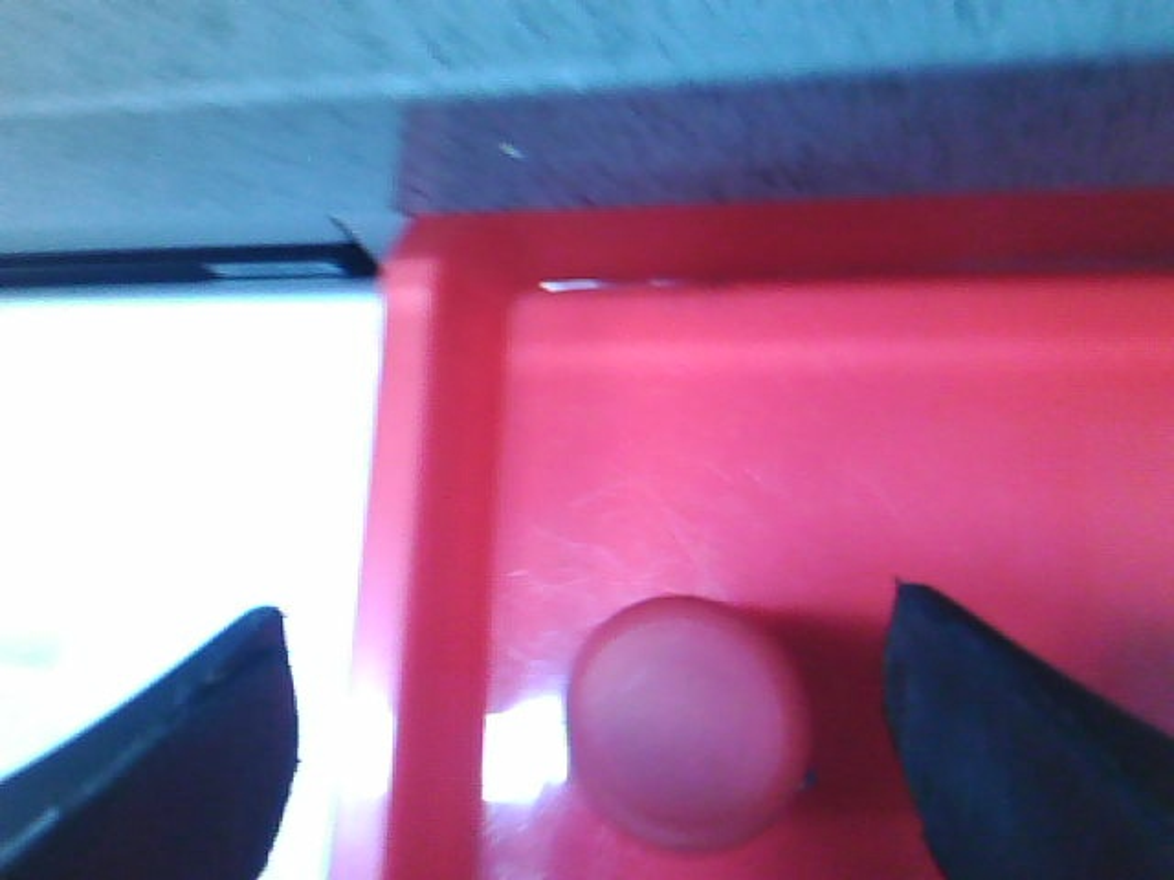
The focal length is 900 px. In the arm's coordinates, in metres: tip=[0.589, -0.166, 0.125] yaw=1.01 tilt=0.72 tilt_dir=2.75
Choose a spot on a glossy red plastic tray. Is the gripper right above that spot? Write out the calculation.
Glossy red plastic tray: pixel (439, 552)
Spot straight below the gripper: (628, 680)
Offset right in the picture ≈ -0.050 m
Offset up in the picture ≈ 0.033 m
Picture right, in the arm's axes = (cos(yaw), sin(yaw)) = (cos(1.01), sin(1.01)) = (0.532, 0.847)
Picture up, in the arm's axes = (-sin(yaw), cos(yaw)) = (-0.847, 0.532)
Move = offset right × picture right + offset up × picture up = -0.050 × (0.532, 0.847) + 0.033 × (-0.847, 0.532) = (-0.055, -0.025) m
New position = tip + move = (0.589, -0.166) + (-0.055, -0.025) = (0.534, -0.191) m
Distance to move = √((-0.055)² + (-0.025)²) = 0.060 m
Lined up (within 0.02 m)? 0.060 ≥ 0.02, so no
